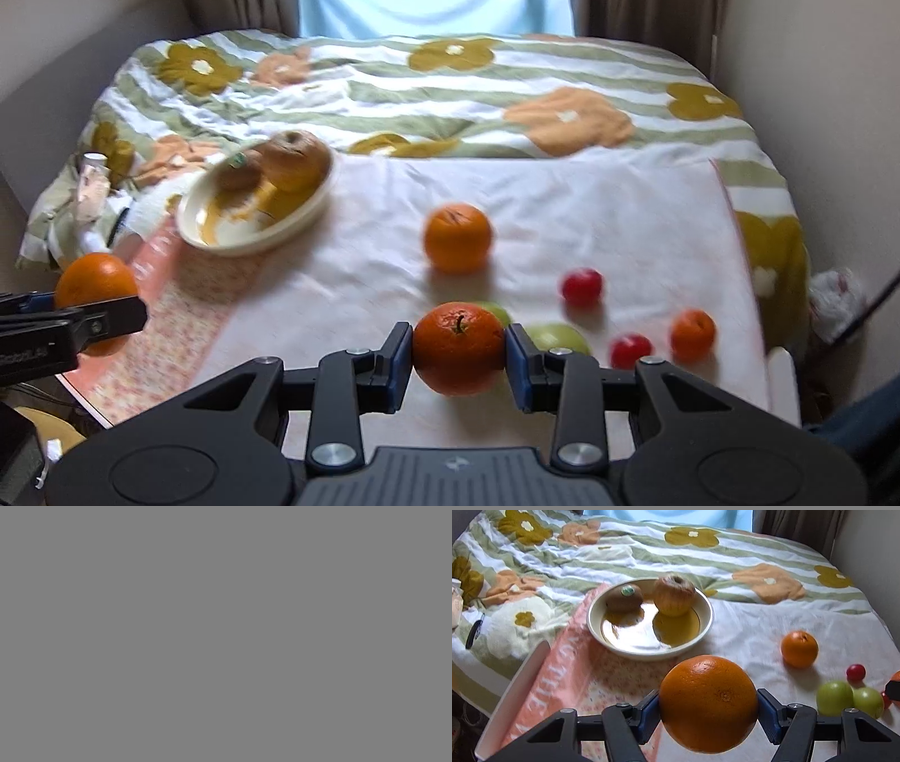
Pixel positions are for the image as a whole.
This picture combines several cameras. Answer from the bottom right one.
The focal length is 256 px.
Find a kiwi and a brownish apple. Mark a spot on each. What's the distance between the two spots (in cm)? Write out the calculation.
Kiwi: at (624, 602), depth ≈ 40.3 cm
Brownish apple: at (675, 599), depth ≈ 38.8 cm
Difference across the image ≈ 8.7 cm
Depth difference = 40.3 - 38.8 = 1.5 cm
Distance = sqrt(difference across the image^2 + depth difference^2) = sqrt(8.7^2 + 1.5^2) = 8.8 cm
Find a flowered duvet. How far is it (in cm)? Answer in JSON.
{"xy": [646, 549], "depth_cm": 103.0}
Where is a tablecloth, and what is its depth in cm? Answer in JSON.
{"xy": [749, 625], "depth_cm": 44.7}
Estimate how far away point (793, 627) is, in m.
0.460
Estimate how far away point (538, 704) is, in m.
0.259
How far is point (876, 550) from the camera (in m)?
1.051
